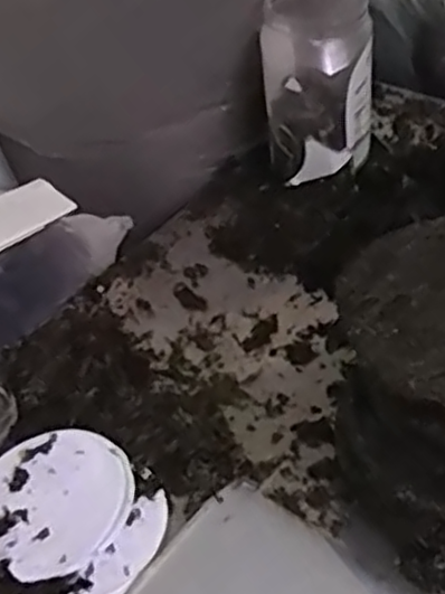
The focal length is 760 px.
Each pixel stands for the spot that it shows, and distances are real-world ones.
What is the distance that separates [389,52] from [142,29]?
0.36m

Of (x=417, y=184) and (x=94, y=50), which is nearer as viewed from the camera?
(x=417, y=184)

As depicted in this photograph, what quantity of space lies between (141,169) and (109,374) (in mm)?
356

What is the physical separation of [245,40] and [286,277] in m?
0.29

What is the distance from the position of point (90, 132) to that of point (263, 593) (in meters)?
0.70

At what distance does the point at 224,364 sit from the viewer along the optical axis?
0.71m

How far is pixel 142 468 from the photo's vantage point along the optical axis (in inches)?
24.83

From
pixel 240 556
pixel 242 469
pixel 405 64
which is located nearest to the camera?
pixel 240 556

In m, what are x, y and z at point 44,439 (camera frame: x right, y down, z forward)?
(-0.148, 0.118, 0.656)

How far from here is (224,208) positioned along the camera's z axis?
2.887 feet

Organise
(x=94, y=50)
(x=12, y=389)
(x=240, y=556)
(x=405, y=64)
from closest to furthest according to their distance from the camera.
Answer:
(x=240, y=556) < (x=12, y=389) < (x=94, y=50) < (x=405, y=64)

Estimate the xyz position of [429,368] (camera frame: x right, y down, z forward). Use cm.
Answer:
(13.2, 4.5, 47.8)

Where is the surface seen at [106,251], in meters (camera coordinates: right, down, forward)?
(-0.123, -0.050, 0.824)

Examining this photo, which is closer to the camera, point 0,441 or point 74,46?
point 0,441

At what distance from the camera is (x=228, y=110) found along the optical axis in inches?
36.70

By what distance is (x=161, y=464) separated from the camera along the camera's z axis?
24.78 inches

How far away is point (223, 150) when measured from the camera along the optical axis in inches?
37.89

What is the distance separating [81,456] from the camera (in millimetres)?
639

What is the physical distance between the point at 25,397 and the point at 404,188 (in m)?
0.42

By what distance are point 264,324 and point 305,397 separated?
100 mm

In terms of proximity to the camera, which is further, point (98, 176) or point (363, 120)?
point (98, 176)

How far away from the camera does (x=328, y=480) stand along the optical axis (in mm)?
605

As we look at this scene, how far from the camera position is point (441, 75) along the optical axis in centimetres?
103.9
